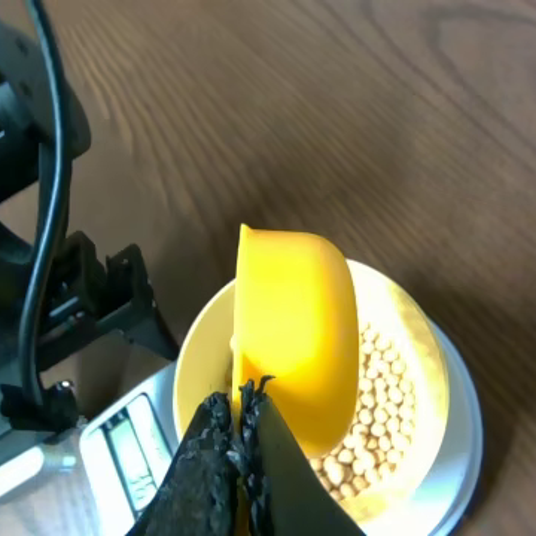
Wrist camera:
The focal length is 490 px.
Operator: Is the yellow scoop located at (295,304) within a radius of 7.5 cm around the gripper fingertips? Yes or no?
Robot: Yes.
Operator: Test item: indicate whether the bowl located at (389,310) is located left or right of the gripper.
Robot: right
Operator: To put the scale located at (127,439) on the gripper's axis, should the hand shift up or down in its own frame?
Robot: down
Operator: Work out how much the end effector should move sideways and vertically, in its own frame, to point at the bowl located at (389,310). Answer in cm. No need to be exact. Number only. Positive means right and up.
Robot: [7, -4]
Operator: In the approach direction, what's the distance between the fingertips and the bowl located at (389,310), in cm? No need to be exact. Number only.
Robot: 11
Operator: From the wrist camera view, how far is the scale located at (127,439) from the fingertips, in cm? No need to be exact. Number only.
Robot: 23
